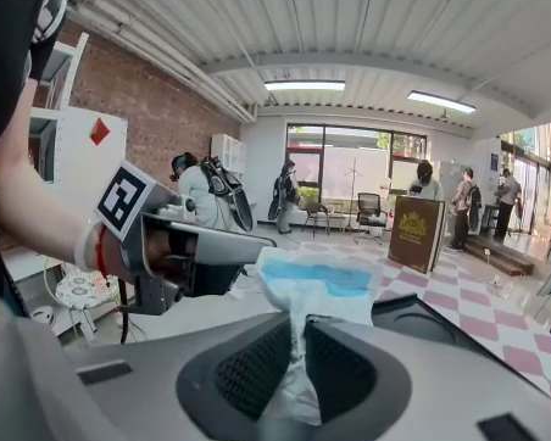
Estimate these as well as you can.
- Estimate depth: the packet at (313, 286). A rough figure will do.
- Roughly 11 cm
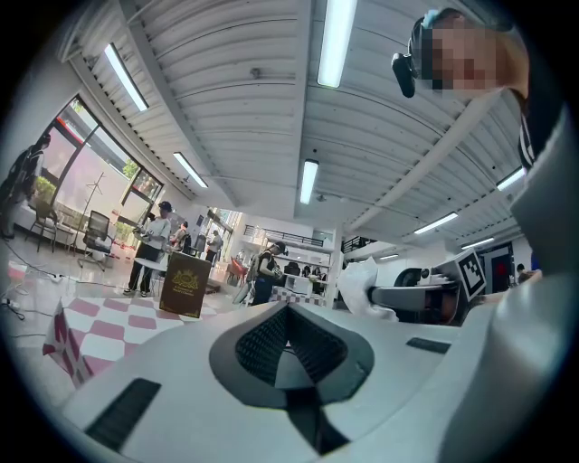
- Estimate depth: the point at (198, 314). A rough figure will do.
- Roughly 42 cm
